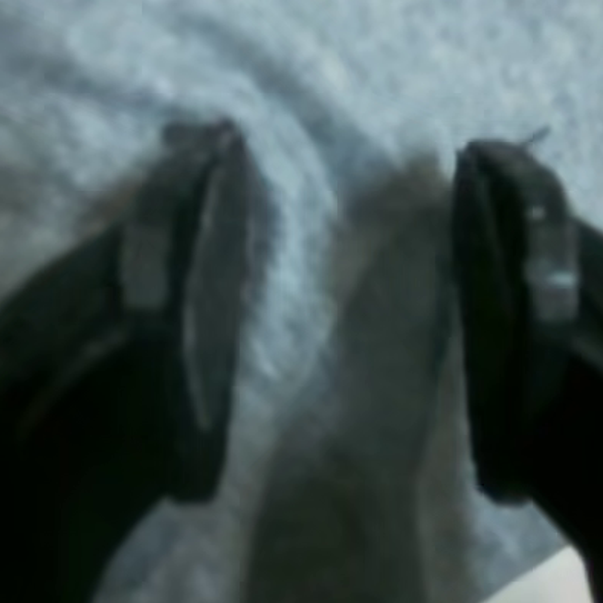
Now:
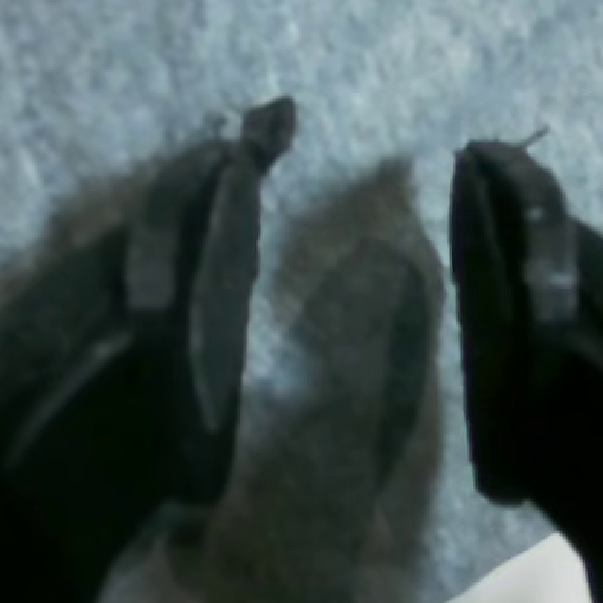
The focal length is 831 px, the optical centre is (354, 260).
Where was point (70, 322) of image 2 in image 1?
on the gripper
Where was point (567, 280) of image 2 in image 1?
on the gripper
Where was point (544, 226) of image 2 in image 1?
on the gripper
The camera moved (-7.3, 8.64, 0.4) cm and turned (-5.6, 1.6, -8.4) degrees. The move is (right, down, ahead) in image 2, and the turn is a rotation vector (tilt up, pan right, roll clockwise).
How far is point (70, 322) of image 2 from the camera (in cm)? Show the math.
In image 1: it moves with the camera, so can't triangulate
Depth ≈ 7.8 cm
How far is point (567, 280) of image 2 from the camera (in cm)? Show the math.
In image 1: it moves with the camera, so can't triangulate
Depth ≈ 8.0 cm
